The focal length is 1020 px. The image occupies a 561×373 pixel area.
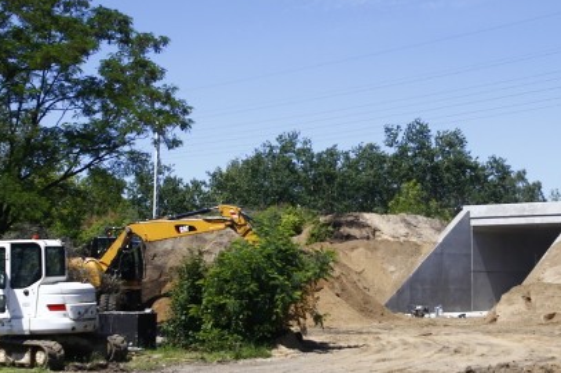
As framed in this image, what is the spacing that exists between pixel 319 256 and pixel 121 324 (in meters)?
5.58

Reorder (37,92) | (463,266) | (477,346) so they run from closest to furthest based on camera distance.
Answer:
(477,346), (37,92), (463,266)

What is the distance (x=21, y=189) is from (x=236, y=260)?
8416mm

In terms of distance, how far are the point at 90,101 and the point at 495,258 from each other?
69.1ft

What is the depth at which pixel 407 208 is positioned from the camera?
72730 mm

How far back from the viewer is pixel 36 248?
2402 cm

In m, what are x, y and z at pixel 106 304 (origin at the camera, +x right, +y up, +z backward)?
(-4.90, -3.36, -29.12)

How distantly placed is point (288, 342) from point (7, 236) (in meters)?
11.4

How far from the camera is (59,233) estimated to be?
4226 centimetres

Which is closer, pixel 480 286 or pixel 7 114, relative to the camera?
pixel 7 114

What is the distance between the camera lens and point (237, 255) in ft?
88.0

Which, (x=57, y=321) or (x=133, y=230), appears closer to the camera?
(x=57, y=321)

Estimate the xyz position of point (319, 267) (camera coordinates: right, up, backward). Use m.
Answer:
(1.04, -2.19, -27.33)

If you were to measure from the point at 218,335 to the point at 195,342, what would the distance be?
805 millimetres

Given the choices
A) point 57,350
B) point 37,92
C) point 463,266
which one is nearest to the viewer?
point 57,350

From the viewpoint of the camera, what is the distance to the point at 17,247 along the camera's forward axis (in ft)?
78.7

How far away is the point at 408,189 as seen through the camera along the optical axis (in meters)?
75.0

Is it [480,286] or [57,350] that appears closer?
[57,350]

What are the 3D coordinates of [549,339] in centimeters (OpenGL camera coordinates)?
(824, -470, -3078)

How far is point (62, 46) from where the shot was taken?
32186mm

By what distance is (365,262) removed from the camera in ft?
156

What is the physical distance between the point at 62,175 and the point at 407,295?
15837mm

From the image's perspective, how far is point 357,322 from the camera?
37.4 meters
